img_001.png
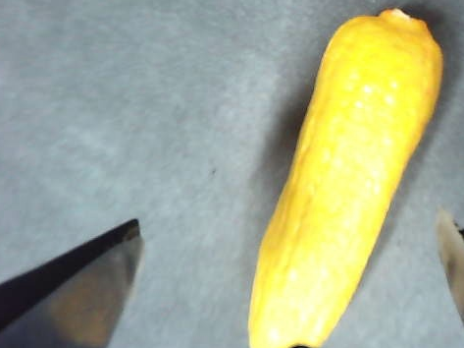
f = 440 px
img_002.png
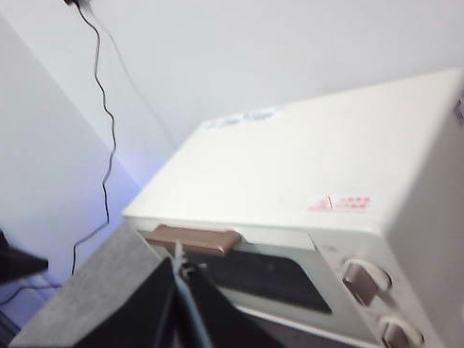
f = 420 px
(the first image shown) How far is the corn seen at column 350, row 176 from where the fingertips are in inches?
0.9
